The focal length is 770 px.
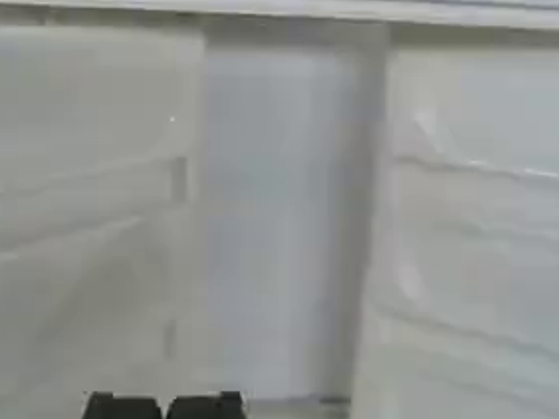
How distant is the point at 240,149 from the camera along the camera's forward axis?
43.0 cm

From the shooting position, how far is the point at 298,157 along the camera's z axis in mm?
442

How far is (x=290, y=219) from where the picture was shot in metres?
0.451

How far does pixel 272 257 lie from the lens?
0.454 metres

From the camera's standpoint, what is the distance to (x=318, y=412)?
0.489 meters

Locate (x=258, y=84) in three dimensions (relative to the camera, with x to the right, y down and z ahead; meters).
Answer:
(-0.012, -0.069, 0.422)

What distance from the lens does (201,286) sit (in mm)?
443

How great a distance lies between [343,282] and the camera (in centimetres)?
47.3

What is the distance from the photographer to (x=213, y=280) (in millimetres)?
447

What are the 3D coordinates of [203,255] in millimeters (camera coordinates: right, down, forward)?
(-44, 26, 440)

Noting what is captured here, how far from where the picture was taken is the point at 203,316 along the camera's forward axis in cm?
45.0
